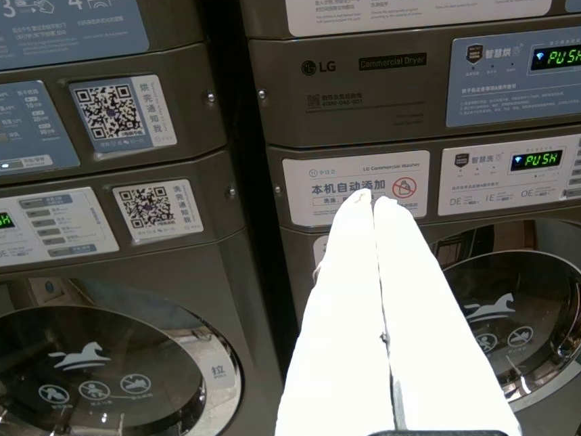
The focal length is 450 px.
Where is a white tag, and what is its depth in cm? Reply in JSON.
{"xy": [323, 179], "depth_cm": 58.9}
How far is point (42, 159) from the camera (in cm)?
52.6
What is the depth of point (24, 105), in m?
0.49
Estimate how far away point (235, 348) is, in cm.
78.7
